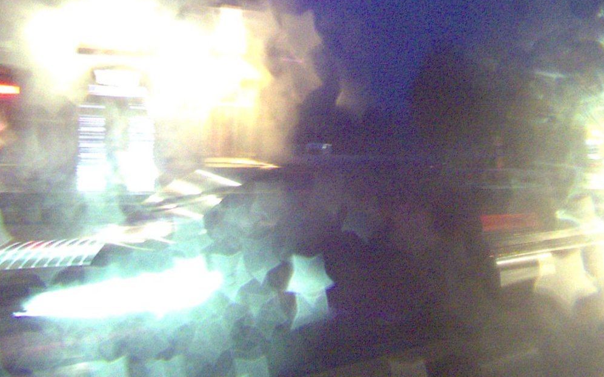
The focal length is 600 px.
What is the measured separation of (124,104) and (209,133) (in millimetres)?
2461

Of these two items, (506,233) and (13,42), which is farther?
(13,42)

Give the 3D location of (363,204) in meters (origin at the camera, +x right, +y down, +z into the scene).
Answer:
(0.43, 0.11, 4.50)

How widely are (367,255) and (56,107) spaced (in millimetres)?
12789

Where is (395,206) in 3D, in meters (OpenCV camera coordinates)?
(0.65, 0.11, 4.43)

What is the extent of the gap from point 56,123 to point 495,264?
12.8 metres

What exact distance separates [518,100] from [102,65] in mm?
30530

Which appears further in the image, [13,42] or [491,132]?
[491,132]

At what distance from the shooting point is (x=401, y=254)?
4159 mm

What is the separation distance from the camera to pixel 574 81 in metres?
73.2

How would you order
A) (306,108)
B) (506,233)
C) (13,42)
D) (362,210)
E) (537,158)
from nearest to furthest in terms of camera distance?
1. (362,210)
2. (506,233)
3. (13,42)
4. (306,108)
5. (537,158)

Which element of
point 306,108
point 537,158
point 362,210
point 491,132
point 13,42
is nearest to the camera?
point 362,210

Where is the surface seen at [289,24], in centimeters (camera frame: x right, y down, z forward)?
(-38, -444, 1666)

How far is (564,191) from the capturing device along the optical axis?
28260 millimetres

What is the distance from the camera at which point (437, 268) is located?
176 inches

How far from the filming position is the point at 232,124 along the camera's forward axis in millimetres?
16587

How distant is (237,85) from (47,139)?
5315mm

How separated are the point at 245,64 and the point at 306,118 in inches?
88.5

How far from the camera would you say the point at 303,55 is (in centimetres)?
1660

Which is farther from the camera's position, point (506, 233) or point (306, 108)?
point (306, 108)

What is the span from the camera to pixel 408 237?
4.26m

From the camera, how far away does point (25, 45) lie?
46.6 ft

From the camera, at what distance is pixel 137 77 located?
49.8 ft
